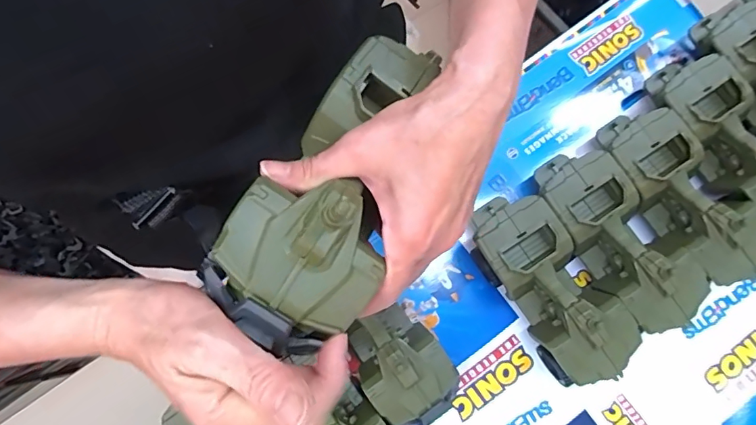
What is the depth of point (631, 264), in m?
0.430
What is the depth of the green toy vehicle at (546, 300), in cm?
45.7
